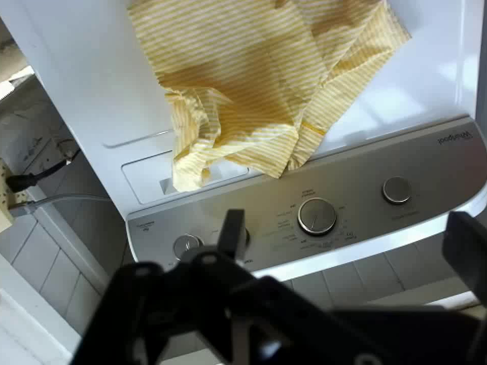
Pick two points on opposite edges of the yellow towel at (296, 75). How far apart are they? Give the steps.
True span ≈ 36.7 cm
Endpoints: (166, 95), (383, 62)
Span in pixels = √((383 - 166)² + (95 - 62)²) = 219 px
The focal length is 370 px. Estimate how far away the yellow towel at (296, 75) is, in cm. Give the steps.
Depth = focal length · true span / span in pixels = 370 · 36.7 / 219 = 62.0 cm
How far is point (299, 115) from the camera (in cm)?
58.7
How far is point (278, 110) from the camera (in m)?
0.573
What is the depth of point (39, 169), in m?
0.764
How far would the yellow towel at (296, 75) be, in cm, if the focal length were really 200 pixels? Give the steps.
Depth = focal length · true span / span in pixels = 200 · 36.7 / 219 = 33.5 cm
